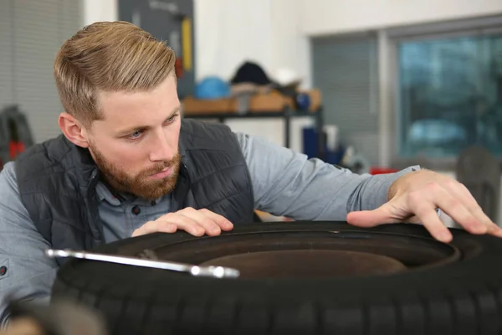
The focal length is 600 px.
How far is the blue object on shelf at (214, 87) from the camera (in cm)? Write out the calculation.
Edge pixels: (194, 87), (230, 87)
Real size ≈ 22.8 cm
Size in the image = 230 − 194 = 36 px
Depth = focal length × real size ÷ size in the image = 600 × 22.8 ÷ 36 = 380.0 cm
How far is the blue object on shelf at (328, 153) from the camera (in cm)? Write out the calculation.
Edge pixels: (302, 140), (344, 151)
Real size ≈ 31.6 cm
Size in the image = √((344 − 302)² + (151 − 140)²) = 43 px
Depth = focal length × real size ÷ size in the image = 600 × 31.6 ÷ 43 = 440.9 cm
